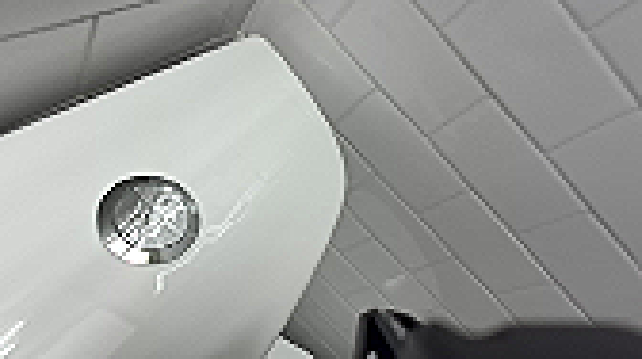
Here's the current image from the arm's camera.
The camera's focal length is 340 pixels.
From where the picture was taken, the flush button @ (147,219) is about 20.9 cm away.
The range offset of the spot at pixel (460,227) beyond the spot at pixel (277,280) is 17.0 cm.
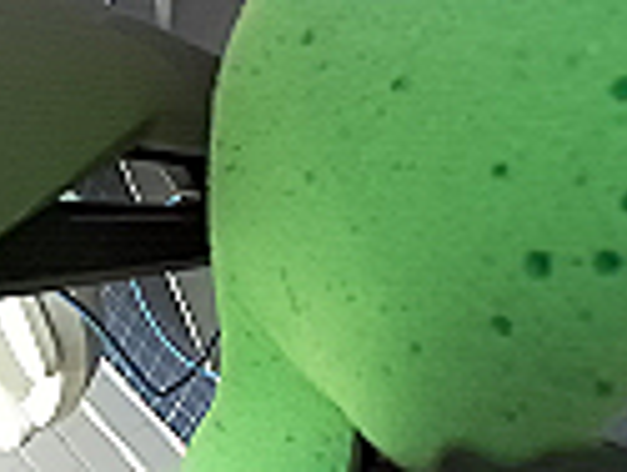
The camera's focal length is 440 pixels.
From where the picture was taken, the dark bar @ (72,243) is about 11.7 cm away.
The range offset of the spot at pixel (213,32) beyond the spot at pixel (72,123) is 35.8 cm.
